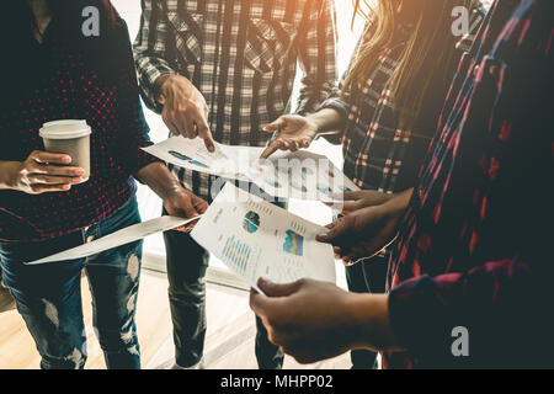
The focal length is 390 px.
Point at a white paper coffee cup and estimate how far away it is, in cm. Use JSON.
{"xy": [69, 142], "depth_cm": 68.0}
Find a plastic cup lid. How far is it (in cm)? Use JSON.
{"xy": [64, 129], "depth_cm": 68.4}
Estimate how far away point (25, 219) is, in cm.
77.0
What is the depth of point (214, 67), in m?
1.021
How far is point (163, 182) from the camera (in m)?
0.894
